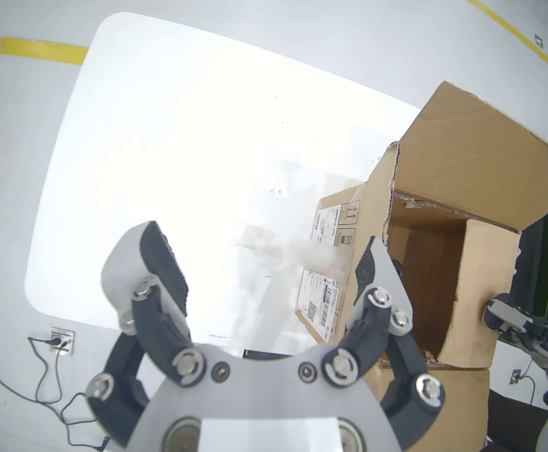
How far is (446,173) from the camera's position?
9.45 inches

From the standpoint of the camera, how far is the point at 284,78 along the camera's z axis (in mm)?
405

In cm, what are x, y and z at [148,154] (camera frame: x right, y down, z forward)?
(-21.5, -13.5, 36.6)

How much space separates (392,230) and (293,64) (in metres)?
0.409

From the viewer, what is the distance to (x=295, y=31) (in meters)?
0.411

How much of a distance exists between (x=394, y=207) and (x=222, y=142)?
324mm

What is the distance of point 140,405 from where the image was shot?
0.064 meters

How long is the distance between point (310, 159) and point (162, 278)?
38.7cm

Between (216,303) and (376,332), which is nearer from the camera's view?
(376,332)

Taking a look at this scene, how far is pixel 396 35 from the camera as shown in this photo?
1.483 feet

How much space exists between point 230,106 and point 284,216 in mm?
237

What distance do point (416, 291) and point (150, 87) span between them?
27.22 inches

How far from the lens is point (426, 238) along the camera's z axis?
44.8 centimetres

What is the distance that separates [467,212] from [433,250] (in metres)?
0.198

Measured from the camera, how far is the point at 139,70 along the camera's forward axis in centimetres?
36.1

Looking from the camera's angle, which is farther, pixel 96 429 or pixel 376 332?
pixel 96 429

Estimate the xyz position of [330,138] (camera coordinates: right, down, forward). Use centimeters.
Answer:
(13.5, -18.7, 42.1)

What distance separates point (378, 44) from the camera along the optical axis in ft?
1.452

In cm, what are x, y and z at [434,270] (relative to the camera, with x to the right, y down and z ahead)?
(37.4, 9.4, 43.5)

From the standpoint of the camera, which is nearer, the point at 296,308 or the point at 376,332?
the point at 376,332

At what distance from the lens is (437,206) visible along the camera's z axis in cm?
28.2
